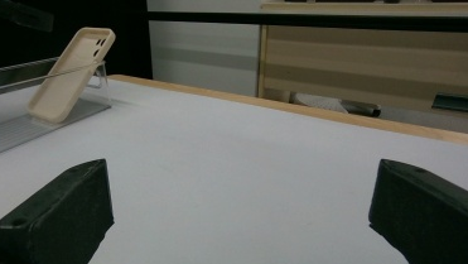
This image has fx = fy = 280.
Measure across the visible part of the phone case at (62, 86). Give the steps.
Actual size ~ 17.1 cm
Opposite edges: (41, 118), (101, 28)
Size in pixels = sqrt((101 - 41)**2 + (118 - 28)**2) = 108 px
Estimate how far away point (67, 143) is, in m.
0.347
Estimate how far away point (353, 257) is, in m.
0.190
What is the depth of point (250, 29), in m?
1.407
